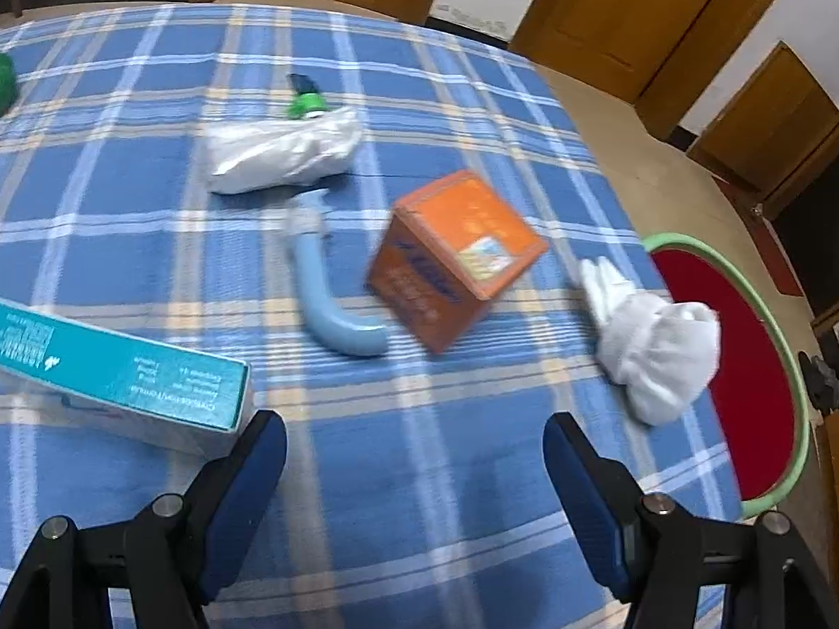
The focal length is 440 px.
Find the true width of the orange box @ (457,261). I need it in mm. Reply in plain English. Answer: Just about 59 mm.
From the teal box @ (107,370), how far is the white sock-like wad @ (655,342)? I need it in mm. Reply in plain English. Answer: The distance is about 198 mm.
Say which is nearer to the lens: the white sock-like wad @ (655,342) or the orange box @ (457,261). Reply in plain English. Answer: The orange box is closer.
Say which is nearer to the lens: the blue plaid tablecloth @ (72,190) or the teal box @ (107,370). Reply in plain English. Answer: The teal box is closer.
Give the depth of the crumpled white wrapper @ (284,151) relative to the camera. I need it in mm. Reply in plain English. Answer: 169 mm or so.
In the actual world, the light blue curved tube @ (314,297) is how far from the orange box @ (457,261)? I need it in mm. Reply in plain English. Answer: Close to 54 mm.
